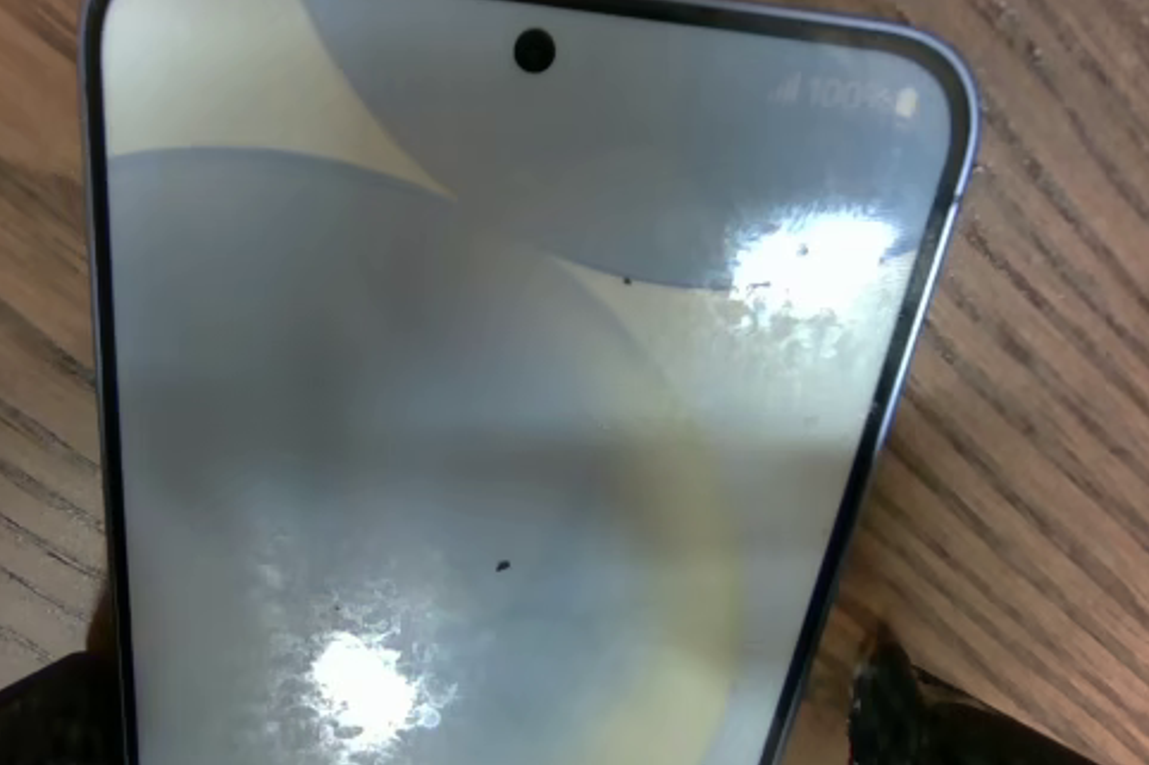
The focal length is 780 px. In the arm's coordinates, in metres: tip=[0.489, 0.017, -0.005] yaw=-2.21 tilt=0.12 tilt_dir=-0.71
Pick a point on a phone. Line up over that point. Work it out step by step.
Phone: at (520, 232)
Spot straight below the gripper: (490, 697)
Offset right in the picture ≈ 0.003 m
Offset up in the picture ≈ 0.057 m
Picture right, in the arm's axes = (cos(yaw), sin(yaw)) = (cos(-2.21), sin(-2.21)) = (-0.597, -0.803)
Picture up, in the arm's axes = (-sin(yaw), cos(yaw)) = (0.803, -0.597)
Move = offset right * picture right + offset up * picture up = 0.003 * (-0.597, -0.803) + 0.057 * (0.803, -0.597) = (0.044, -0.036) m
Target = tip + move = (0.489, 0.017) + (0.044, -0.036) = (0.533, -0.019) m
Distance to move = sqrt(0.044^2 + (-0.036)^2) = 0.057 m
Lined up before the move (within 0.02 m)? 0.057 >= 0.02, so no
